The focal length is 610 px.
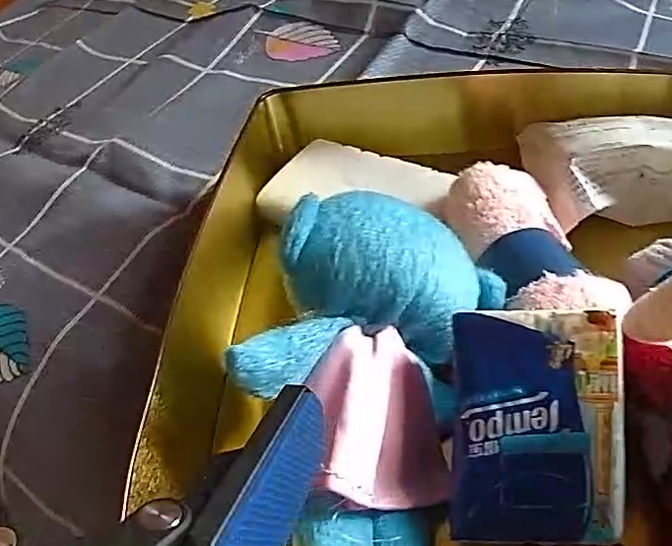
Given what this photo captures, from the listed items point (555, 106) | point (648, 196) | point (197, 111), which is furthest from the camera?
point (197, 111)

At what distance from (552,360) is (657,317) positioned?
4.5 centimetres

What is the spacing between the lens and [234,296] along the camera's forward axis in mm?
283

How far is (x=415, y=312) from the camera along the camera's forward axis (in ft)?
0.67

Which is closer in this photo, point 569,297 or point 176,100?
point 569,297

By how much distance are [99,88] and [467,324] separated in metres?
0.42

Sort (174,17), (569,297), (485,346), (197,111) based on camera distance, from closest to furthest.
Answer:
(485,346) < (569,297) < (197,111) < (174,17)

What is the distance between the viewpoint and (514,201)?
25.0 centimetres

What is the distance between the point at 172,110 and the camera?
1.405 ft

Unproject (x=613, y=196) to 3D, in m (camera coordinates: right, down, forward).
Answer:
(0.132, -0.036, 0.267)

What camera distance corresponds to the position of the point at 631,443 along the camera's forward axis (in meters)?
0.18

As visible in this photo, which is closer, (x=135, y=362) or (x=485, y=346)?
(x=485, y=346)

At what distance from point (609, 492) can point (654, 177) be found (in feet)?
0.55

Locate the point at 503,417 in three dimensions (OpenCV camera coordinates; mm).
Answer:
(49, 44, 174)

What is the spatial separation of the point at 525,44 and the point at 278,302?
0.27m

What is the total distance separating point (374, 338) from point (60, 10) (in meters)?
0.68

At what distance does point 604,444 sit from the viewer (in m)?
0.16

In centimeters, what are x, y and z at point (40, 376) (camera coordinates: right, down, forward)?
(-15.4, 5.3, 28.2)

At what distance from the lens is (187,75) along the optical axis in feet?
1.51

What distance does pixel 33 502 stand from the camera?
0.25m

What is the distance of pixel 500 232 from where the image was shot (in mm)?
241

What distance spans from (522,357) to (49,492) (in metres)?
0.22

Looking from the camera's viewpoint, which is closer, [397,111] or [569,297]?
[569,297]
